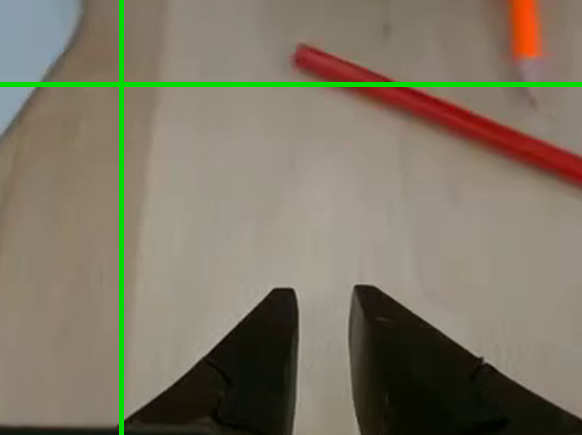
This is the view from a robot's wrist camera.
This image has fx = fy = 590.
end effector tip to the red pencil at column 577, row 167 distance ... 9.5 cm
